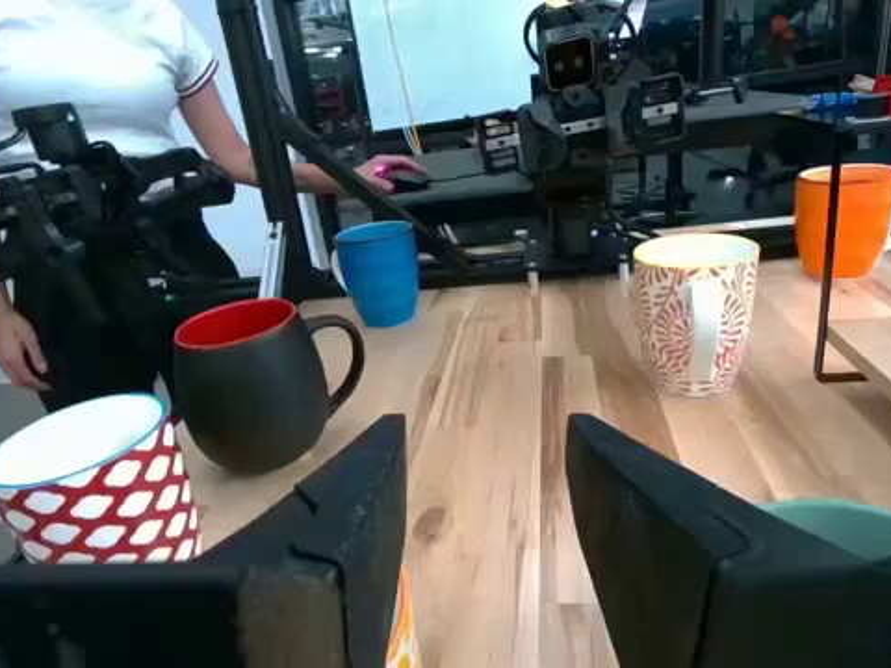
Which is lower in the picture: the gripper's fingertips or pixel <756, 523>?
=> pixel <756, 523>
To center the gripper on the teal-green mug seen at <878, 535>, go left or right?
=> right
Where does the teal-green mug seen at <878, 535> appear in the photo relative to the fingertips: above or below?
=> below
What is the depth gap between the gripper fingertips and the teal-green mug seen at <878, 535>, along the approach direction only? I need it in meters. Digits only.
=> 0.061
